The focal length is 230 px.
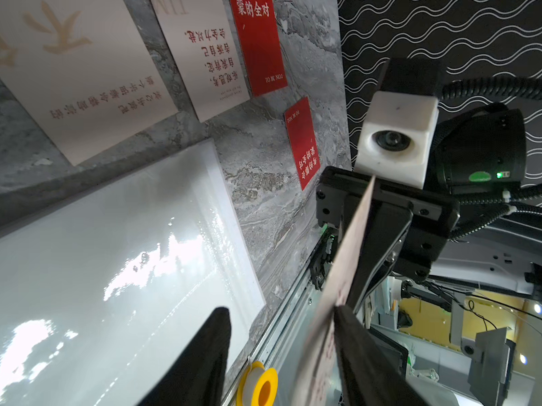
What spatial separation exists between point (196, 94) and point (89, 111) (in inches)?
3.70

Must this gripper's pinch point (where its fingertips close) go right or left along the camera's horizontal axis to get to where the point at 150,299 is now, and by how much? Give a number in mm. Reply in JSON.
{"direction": "left", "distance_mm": 101}

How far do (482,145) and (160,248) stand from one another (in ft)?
0.895

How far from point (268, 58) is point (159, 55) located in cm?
17.0

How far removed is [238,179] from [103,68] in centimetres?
15.8

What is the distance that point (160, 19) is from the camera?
0.197 meters

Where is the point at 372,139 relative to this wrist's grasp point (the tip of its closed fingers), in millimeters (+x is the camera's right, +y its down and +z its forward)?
(52, -80, 27)

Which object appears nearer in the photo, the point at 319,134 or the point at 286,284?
the point at 286,284

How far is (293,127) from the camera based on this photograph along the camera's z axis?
15.28 inches

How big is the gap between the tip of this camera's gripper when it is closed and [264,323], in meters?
0.282

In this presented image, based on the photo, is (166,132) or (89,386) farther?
(166,132)

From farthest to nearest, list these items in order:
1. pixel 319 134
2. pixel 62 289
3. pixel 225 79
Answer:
pixel 319 134
pixel 225 79
pixel 62 289

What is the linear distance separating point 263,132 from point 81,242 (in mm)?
236

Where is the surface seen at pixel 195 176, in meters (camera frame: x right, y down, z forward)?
(-0.072, -0.025, 0.225)

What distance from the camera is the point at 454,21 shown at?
1.507 feet

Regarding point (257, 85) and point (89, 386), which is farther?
point (257, 85)

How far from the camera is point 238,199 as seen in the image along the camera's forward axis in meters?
0.290

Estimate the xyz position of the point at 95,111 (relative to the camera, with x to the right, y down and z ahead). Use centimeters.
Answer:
(-12.4, -6.2, 16.7)

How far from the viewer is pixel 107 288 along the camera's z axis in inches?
6.48

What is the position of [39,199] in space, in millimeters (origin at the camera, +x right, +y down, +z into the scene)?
(-142, -2, 149)

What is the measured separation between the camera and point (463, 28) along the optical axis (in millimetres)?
456

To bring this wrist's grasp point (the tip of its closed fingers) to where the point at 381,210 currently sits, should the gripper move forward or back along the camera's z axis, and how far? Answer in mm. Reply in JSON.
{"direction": "forward", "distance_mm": 59}

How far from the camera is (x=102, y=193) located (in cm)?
15.9

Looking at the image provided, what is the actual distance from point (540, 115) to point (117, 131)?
0.750 meters

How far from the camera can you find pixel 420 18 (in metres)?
0.487

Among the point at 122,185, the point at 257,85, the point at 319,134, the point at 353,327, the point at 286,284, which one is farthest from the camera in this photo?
the point at 319,134

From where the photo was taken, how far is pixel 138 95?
0.188 m
